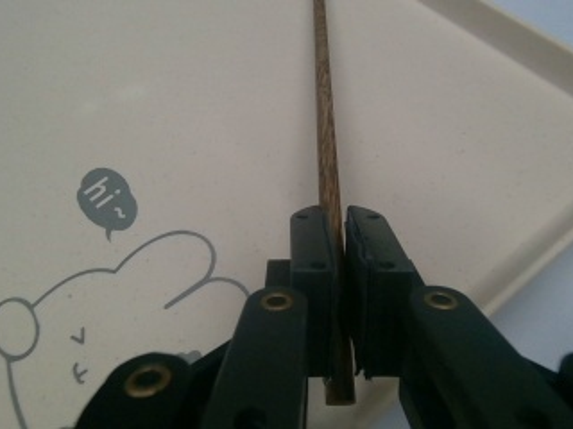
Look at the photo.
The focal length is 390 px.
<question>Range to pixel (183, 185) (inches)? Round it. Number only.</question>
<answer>6</answer>
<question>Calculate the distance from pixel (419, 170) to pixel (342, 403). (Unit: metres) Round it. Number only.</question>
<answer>0.09</answer>
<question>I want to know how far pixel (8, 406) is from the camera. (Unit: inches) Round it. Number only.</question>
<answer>5</answer>
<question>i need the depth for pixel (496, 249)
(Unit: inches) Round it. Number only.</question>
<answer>5</answer>
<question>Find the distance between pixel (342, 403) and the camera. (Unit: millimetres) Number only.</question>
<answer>80</answer>
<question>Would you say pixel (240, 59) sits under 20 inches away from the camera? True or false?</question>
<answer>true</answer>
